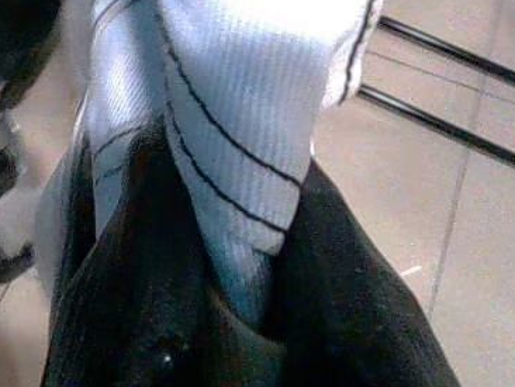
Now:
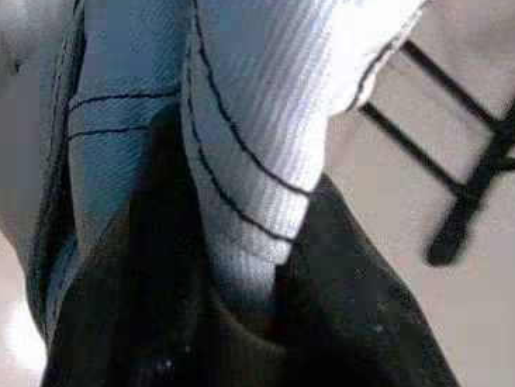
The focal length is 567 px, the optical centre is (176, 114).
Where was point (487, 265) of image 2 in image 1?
out of view
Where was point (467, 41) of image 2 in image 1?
out of view
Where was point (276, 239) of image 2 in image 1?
moved
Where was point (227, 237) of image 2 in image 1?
moved
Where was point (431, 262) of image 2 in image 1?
out of view
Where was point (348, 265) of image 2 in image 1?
on the gripper
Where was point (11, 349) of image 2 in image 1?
out of view
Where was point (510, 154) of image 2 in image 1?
out of view
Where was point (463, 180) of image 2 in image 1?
out of view
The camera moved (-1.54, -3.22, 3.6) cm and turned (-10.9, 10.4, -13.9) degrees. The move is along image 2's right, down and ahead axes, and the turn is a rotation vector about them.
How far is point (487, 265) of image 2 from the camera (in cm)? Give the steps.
Match in image 1: out of view, so can't triangulate
Depth by eye: about 86.1 cm
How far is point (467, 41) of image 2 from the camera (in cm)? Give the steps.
Match in image 1: out of view, so can't triangulate
Depth by eye: about 92.9 cm
